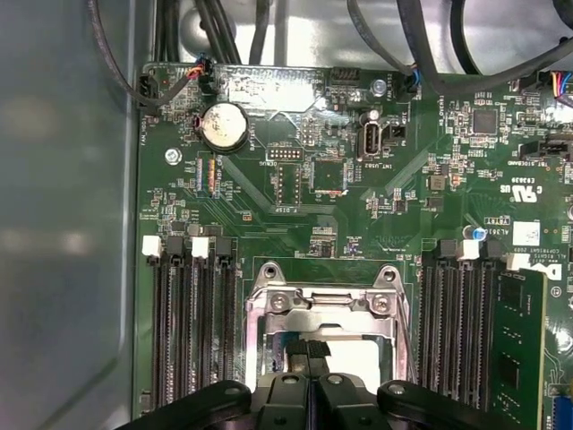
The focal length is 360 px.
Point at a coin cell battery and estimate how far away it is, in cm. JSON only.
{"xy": [222, 125], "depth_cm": 15.9}
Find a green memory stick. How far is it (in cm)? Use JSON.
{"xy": [524, 350], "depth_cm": 14.5}
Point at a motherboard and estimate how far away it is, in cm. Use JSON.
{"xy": [295, 225], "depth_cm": 16.7}
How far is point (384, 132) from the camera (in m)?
0.163
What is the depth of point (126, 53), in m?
0.154
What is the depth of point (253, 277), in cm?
16.6
